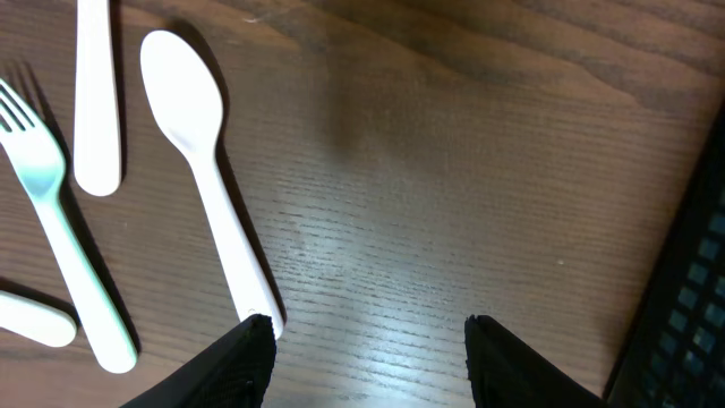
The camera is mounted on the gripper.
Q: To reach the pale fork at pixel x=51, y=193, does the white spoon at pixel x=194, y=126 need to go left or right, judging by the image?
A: left
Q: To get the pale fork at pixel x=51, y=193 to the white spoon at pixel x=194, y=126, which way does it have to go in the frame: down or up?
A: up
